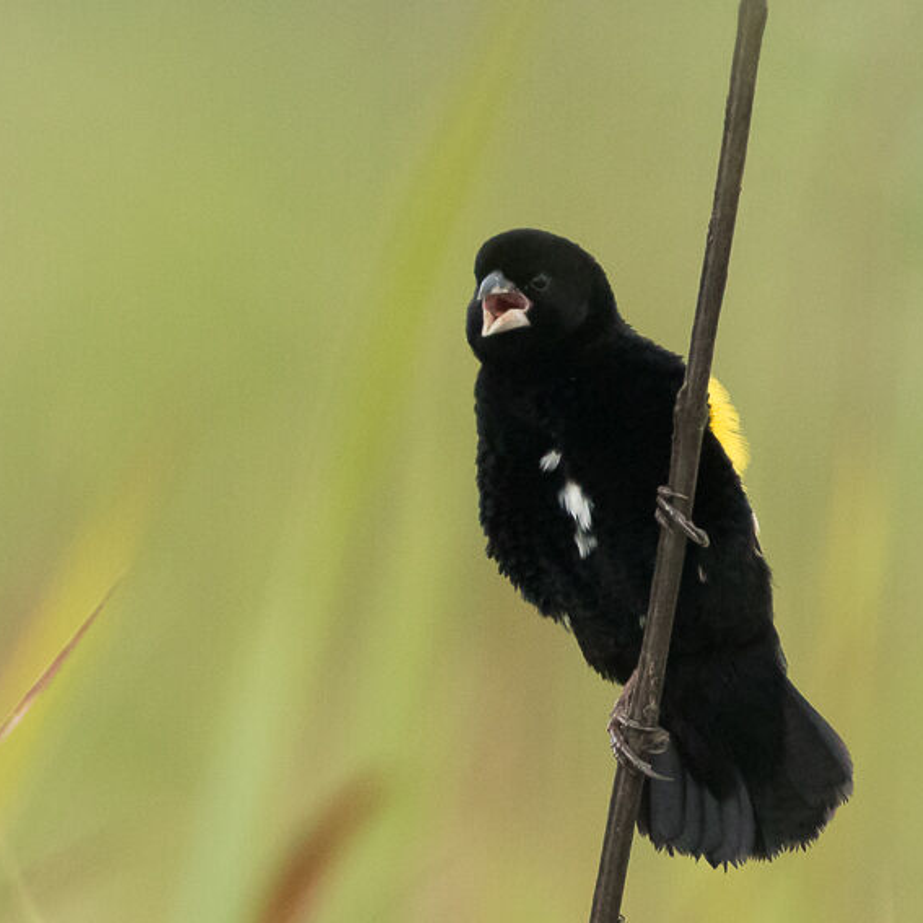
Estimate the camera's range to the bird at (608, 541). 16.2 inches
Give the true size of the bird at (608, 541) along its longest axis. 5.4 inches
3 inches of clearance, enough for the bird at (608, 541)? yes
